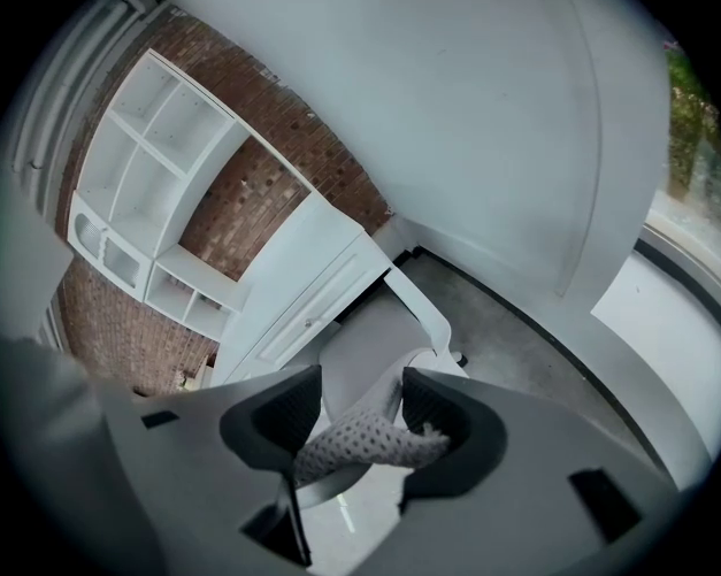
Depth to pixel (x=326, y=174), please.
85.9 centimeters

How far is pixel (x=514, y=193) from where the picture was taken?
27.6 centimeters

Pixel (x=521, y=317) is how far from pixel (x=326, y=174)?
123.4 centimeters

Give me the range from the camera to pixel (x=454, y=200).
49.5 centimeters

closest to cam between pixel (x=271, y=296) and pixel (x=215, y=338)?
pixel (x=271, y=296)

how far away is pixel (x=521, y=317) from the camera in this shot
61.7 centimeters

